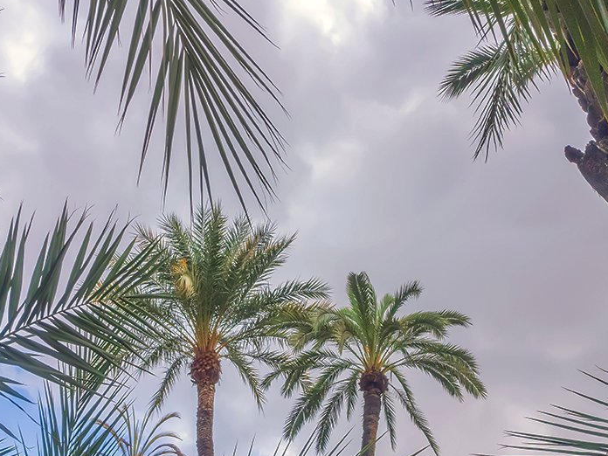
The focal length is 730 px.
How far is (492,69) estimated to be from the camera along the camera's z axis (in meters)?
7.39

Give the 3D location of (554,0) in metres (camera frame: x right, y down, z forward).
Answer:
(0.28, -0.25, 0.85)

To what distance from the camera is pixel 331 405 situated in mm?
16563

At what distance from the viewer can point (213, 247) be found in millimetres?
13743

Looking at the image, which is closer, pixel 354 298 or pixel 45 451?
pixel 45 451

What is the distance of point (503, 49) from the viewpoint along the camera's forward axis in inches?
251

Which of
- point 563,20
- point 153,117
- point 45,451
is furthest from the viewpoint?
point 45,451

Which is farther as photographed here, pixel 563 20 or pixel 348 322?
pixel 348 322

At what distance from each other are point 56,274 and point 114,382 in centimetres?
49

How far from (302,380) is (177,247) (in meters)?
4.81

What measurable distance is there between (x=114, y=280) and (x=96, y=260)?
13 centimetres

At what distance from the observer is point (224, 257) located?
45.3 feet

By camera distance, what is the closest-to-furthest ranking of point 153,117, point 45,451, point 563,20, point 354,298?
point 563,20 → point 153,117 → point 45,451 → point 354,298

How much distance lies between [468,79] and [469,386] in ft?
29.4

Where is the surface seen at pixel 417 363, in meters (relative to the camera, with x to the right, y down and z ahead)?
(2.54, 3.09, 16.42)

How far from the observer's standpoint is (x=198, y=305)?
14055 mm

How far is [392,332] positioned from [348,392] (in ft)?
5.94

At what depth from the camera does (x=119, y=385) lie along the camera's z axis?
7.87 feet

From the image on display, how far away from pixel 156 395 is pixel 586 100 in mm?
14360

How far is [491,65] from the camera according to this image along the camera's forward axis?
747cm

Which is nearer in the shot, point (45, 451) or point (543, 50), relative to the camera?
point (543, 50)

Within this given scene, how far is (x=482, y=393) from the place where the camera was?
16258 millimetres

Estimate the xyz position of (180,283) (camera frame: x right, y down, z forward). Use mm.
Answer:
(-2287, 1040, 13428)
